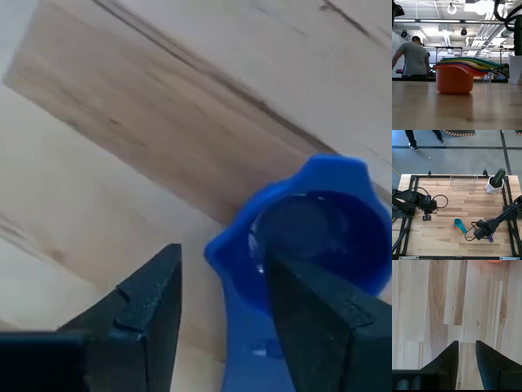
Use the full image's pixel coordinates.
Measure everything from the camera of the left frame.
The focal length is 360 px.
How far would my fingertips travel in a straight line to get to the blue measuring cup at <324, 236>? Roughly is fine.
4 centimeters

